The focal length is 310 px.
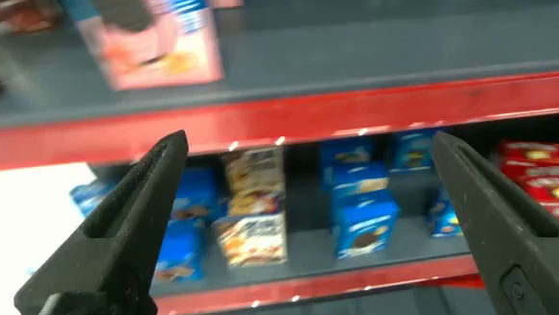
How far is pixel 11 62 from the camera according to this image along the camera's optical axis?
0.288 metres

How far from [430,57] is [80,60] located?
1.002 ft

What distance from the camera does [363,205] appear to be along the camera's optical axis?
0.500m

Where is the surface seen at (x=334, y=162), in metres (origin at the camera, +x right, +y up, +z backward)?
(0.097, -0.010, -0.567)

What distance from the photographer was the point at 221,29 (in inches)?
12.78

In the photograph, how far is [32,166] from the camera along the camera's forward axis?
9.42 inches

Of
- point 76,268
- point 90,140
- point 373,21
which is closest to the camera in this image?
point 76,268

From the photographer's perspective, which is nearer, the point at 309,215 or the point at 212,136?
the point at 212,136

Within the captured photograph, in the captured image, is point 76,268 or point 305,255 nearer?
point 76,268

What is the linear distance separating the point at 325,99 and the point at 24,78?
0.251 m

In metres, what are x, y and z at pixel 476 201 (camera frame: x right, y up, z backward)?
(0.059, -0.013, -0.095)

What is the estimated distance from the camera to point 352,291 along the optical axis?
1.928 ft

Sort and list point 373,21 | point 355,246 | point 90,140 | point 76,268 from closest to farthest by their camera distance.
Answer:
point 76,268, point 90,140, point 373,21, point 355,246

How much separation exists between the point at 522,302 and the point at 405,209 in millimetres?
597

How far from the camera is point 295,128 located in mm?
231

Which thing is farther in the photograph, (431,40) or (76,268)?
(431,40)

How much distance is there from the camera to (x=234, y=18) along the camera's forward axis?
0.339 m

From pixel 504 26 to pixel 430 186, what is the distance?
0.433m

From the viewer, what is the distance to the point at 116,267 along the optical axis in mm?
73

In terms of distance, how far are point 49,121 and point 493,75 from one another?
33.2cm

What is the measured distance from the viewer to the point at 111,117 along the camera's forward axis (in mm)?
228

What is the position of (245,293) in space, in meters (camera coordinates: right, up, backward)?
(-0.060, -0.240, -0.560)

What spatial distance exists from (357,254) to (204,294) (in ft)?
0.914
